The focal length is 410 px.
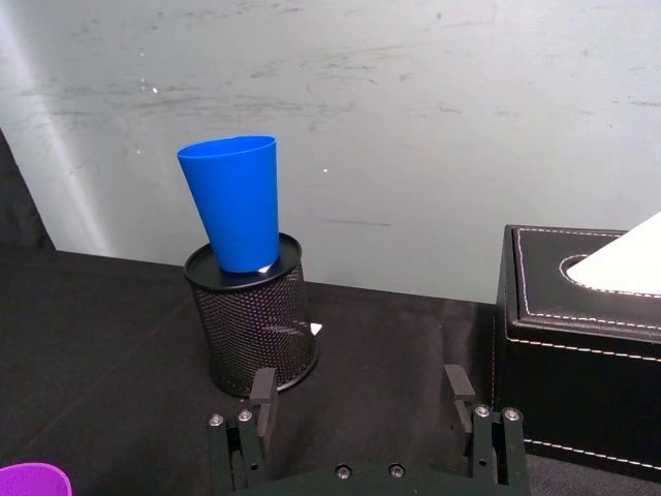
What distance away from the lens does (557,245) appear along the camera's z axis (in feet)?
0.898

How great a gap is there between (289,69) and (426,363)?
1.620ft

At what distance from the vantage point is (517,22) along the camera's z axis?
488mm

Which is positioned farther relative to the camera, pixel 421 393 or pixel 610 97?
pixel 610 97

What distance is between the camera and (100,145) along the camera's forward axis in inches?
33.52

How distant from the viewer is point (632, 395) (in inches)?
7.85

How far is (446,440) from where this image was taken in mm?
253

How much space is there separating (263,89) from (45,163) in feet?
2.081

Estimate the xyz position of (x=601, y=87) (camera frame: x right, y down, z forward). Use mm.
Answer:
(328, -195, 486)

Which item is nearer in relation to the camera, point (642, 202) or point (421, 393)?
point (421, 393)

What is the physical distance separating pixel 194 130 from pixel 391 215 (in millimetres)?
392

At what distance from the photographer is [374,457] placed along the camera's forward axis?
0.814 feet

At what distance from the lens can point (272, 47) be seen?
61.6cm

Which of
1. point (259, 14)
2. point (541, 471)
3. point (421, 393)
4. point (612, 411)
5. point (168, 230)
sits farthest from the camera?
point (168, 230)

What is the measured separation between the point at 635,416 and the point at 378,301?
22.4 cm

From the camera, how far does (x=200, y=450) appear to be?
0.264m

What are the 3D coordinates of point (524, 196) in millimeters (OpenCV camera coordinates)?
(277, -74, 578)

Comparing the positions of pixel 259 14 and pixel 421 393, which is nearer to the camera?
pixel 421 393

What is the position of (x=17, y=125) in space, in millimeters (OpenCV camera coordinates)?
(-710, -280, 915)

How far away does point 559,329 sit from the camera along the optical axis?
0.652ft

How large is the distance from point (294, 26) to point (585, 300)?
54.6 centimetres

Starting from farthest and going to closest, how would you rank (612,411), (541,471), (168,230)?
(168,230) > (541,471) > (612,411)

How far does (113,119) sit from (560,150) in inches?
31.37
